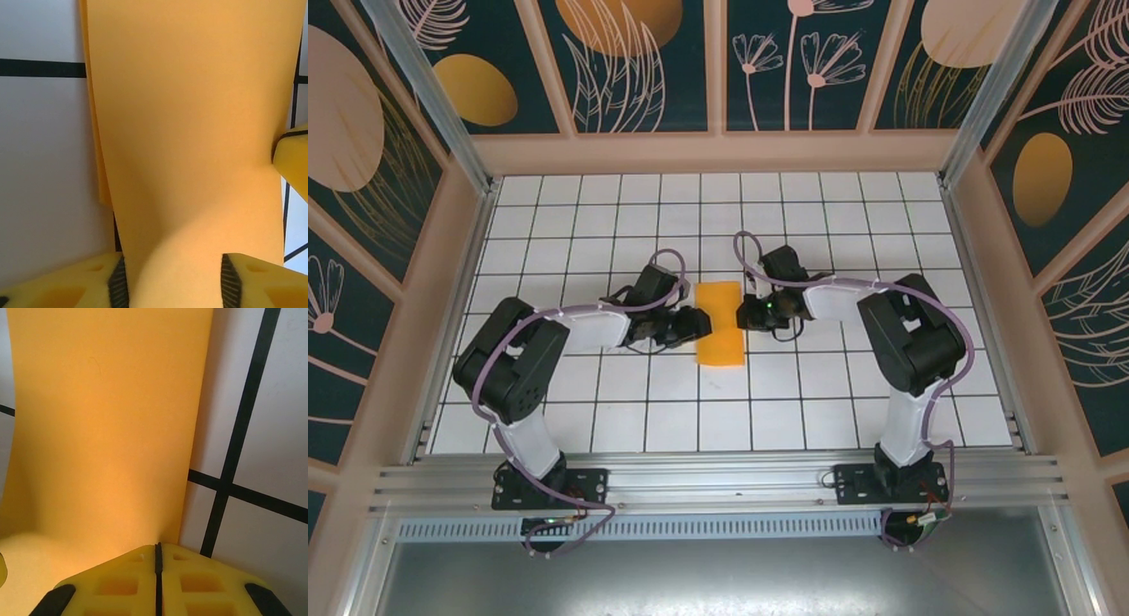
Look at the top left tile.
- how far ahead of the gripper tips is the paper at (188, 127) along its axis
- Around 0.031m to go.
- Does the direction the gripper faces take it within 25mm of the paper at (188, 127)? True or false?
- false
